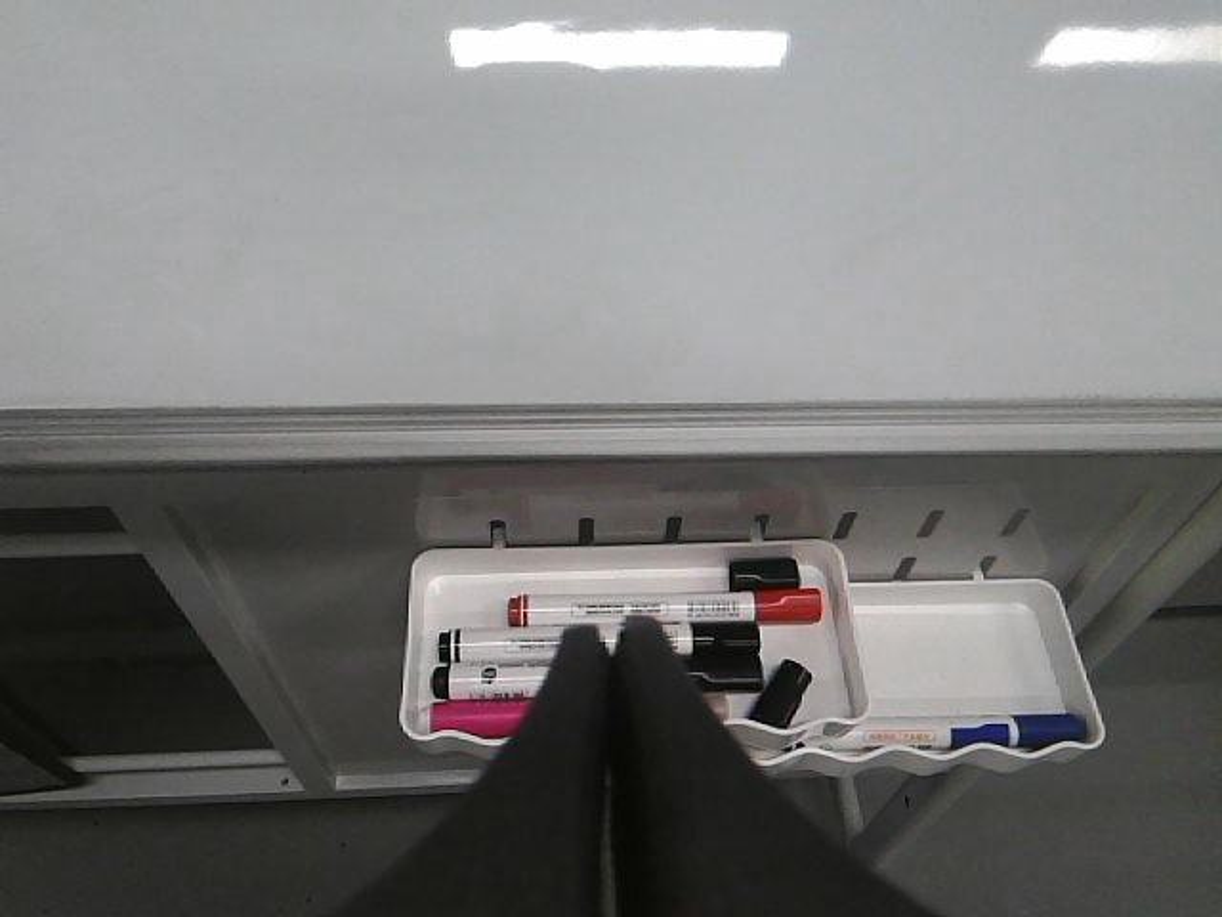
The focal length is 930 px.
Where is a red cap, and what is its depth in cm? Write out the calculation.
Location: (778, 606)
Opposite edges: (757, 605), (821, 605)
Size in the image = 821 − 757 = 64 px
Physical size ≈ 3.0 cm
Depth = focal length × physical size ÷ size in the image = 930 × 3.0 ÷ 64 = 43.6 cm
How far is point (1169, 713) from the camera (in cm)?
113.5
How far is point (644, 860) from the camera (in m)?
0.075
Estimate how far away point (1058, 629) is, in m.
0.467
